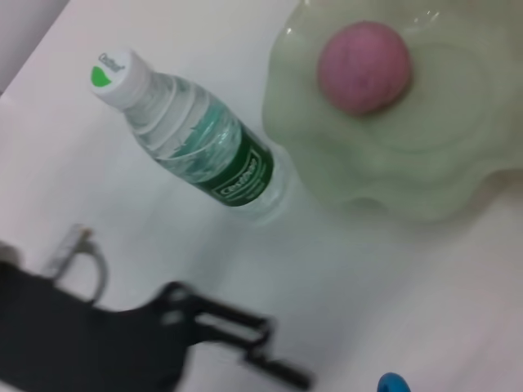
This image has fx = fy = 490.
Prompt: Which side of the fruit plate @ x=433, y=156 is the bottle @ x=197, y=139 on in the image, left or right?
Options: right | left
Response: left

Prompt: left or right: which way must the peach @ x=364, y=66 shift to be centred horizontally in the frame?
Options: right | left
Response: left

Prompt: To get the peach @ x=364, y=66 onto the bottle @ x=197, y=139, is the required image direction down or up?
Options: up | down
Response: down

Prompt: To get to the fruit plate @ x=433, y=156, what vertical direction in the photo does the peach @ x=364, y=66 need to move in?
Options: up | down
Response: down

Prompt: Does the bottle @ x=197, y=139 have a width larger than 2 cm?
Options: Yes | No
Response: Yes

